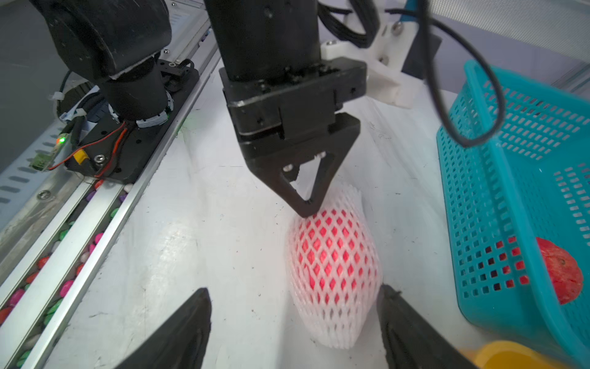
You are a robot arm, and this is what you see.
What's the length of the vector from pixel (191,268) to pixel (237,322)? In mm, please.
Approximately 64 mm.
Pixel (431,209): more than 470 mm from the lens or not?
Nope.
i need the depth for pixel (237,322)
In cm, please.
Approximately 18.5 cm.
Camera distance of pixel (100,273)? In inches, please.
Approximately 7.3 in.
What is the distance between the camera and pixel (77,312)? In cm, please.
Approximately 16.9 cm.
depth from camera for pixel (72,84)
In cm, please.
Approximately 27.7 cm.
